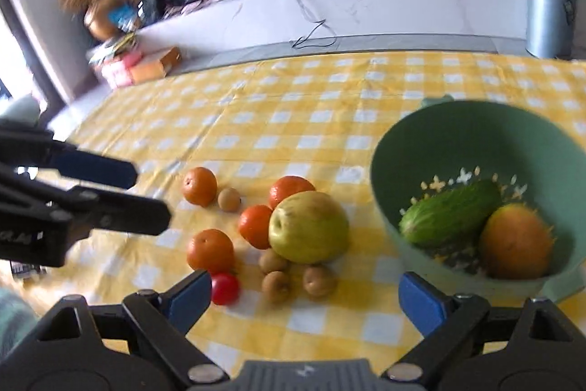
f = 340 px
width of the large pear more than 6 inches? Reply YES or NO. NO.
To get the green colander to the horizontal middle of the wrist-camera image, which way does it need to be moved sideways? Left.
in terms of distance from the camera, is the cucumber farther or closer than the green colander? Closer.
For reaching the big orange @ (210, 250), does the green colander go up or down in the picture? Down.
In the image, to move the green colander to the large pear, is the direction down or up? Down.
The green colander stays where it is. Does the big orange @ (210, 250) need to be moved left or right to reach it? Right.
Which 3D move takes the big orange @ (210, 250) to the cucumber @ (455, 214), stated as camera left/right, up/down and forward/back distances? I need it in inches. Right by 7.4 inches, up by 1.5 inches and back by 3.6 inches.
